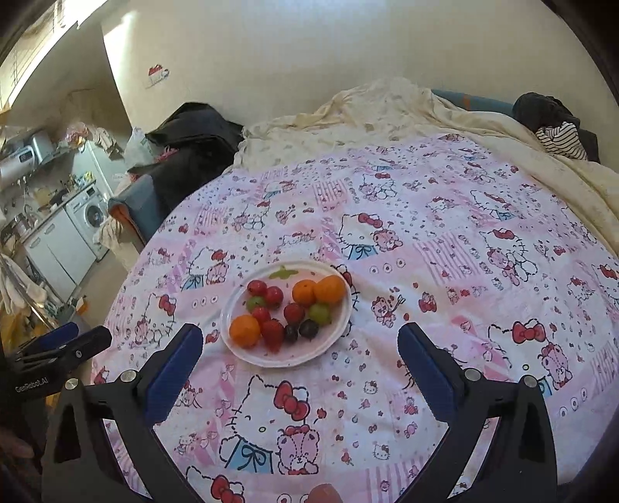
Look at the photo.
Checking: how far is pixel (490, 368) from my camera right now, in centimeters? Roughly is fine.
17
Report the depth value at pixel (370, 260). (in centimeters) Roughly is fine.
37
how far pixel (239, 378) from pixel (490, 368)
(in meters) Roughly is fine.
0.31
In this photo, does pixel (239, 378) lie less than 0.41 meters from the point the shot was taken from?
Yes
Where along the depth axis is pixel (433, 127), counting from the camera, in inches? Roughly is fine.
32
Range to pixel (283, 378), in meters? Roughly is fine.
0.27
